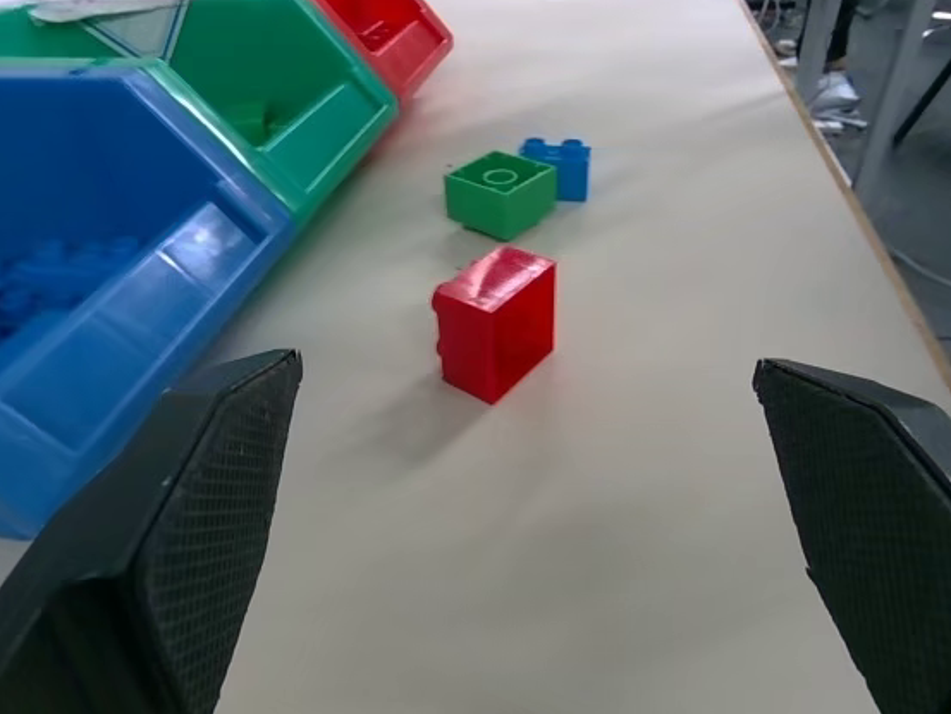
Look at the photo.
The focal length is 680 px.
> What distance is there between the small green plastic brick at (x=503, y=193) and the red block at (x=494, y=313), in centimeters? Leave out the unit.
9.5
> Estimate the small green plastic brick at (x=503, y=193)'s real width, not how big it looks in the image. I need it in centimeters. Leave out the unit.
4.4
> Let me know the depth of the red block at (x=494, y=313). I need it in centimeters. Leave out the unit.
17.9
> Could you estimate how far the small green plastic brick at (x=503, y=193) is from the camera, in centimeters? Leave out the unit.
26.0
